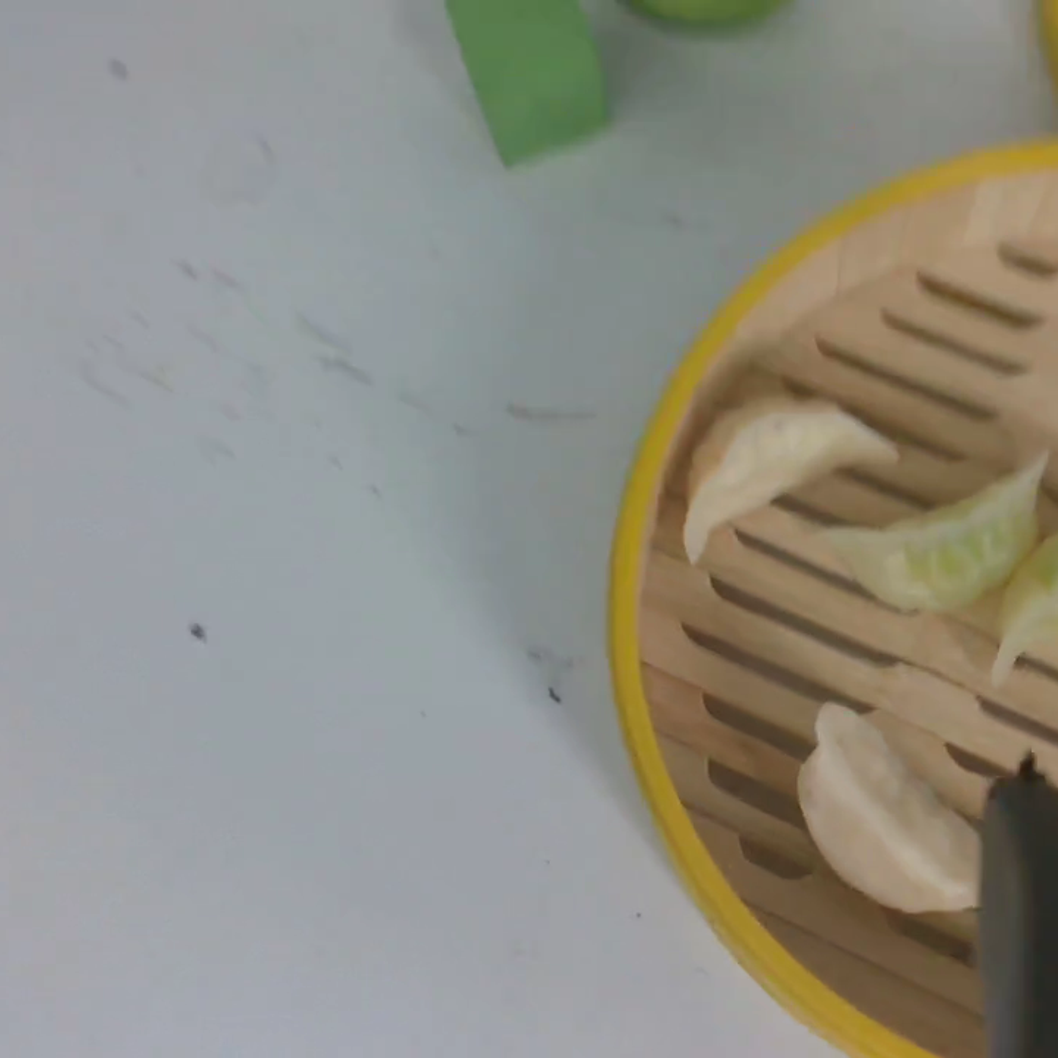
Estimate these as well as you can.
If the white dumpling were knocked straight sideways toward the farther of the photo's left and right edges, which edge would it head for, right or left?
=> left
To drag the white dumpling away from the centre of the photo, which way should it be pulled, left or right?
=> right
